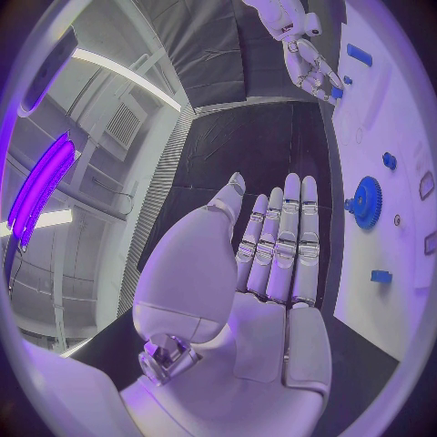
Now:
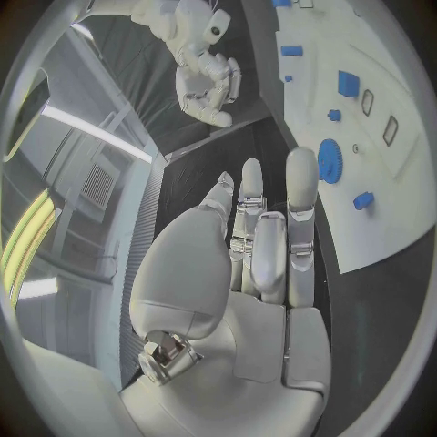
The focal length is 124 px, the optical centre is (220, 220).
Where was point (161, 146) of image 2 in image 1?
[192, 97]
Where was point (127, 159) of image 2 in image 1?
[156, 103]
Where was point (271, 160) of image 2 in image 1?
[305, 150]
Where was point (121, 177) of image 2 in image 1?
[148, 120]
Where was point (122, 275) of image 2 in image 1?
[136, 215]
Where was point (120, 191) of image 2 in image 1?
[145, 134]
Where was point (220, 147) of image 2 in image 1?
[255, 115]
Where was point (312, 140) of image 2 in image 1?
[356, 165]
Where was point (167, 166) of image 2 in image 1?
[196, 119]
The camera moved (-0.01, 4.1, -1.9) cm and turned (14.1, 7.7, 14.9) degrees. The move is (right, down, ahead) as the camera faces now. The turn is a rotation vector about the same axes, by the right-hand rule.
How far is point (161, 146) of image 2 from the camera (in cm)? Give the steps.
Same point in image 1: (192, 97)
Lens distortion: too large to triangulate
Estimated depth: about 135.6 cm
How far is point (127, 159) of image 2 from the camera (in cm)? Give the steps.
Same point in image 1: (156, 103)
Lens distortion: too large to triangulate
Estimated depth: about 225.3 cm
